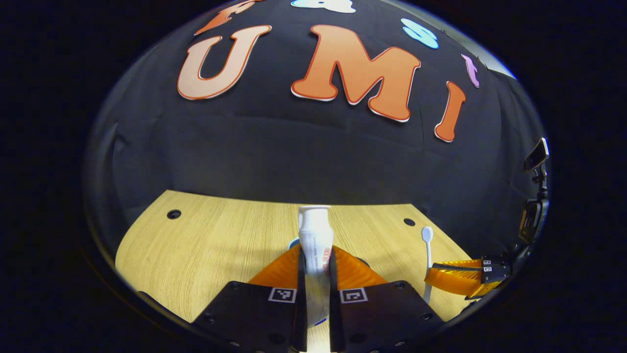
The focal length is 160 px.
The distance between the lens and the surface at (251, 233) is 40.4 cm.
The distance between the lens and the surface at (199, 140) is 39.2 cm.
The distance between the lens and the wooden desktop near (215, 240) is 33.8 cm.
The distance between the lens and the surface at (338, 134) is 45.2 cm.
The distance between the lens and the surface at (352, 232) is 47.3 cm.
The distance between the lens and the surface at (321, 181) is 53.8 cm.
